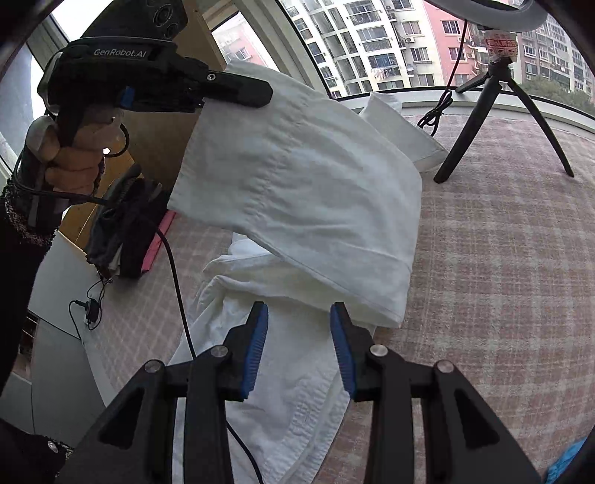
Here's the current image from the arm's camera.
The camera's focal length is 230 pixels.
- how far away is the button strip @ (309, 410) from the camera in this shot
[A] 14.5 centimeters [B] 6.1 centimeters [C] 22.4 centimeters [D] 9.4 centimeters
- A
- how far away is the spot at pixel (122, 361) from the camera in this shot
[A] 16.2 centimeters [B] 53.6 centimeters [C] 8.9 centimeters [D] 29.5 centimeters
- D
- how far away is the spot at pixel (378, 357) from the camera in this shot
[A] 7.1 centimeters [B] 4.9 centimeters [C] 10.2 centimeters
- A
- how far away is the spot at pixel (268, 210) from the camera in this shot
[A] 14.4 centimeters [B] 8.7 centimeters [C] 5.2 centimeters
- A
